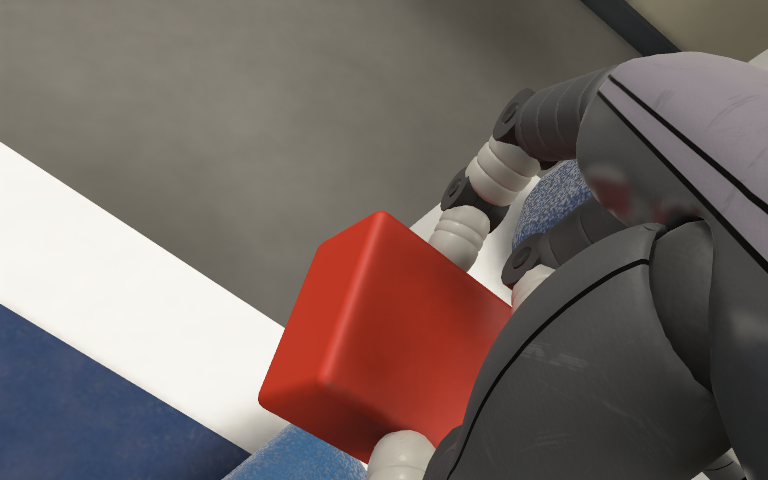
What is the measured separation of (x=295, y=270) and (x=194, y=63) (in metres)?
0.55

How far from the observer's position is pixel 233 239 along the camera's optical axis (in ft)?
4.42

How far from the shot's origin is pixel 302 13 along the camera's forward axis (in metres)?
1.74

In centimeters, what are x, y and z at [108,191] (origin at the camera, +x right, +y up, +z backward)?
(-53.9, 9.5, -125.5)

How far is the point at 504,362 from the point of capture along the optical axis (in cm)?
8.5

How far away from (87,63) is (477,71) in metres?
1.16

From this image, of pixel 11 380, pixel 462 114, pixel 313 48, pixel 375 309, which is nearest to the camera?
pixel 375 309

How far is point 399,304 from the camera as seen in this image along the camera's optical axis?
15.2 cm

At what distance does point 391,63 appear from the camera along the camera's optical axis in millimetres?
1842

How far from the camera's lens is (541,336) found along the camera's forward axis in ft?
0.26

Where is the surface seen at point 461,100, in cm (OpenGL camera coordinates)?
(23.3, 42.0, -193.2)

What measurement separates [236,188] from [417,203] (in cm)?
48.3

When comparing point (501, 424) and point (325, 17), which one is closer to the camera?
point (501, 424)

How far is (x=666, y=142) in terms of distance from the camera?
0.09 m

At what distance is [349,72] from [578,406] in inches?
68.24

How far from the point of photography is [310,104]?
161.8cm

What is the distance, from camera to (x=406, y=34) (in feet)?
6.34

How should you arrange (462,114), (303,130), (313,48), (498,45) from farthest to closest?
(498,45) → (462,114) → (313,48) → (303,130)

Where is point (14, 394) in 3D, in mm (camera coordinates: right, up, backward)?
(-231, -97, -401)

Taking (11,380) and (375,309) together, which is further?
(11,380)

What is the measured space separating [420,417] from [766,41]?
2886mm

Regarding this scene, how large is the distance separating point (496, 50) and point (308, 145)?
0.90m

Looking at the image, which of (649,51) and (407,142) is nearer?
(407,142)
